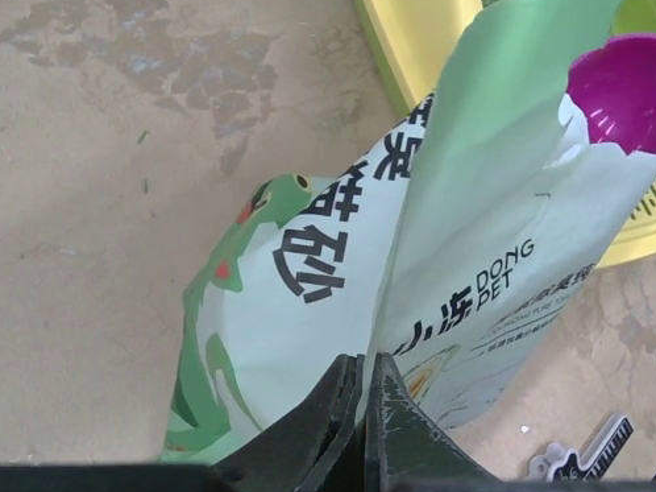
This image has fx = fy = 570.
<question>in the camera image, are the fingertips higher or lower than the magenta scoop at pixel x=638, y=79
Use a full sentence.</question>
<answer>The fingertips are lower in the camera image.</answer>
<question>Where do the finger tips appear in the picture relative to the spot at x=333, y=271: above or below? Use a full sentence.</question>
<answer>The finger tips appear below the spot at x=333, y=271 in the picture.</answer>
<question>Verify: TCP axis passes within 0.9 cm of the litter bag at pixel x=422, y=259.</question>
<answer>no</answer>
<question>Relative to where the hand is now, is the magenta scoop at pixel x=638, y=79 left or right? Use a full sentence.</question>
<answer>In this image, the magenta scoop at pixel x=638, y=79 sits on the gripper's right.</answer>
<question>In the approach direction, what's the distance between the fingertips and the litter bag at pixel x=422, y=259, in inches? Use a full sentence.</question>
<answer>Depth-wise, along the approach, the litter bag at pixel x=422, y=259 lies in front of the fingers by 0.9 in.</answer>
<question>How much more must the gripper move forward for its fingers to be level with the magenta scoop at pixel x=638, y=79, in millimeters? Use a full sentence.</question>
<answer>Depth-wise, along the approach, the magenta scoop at pixel x=638, y=79 lies in front of the fingers by 147 mm.</answer>
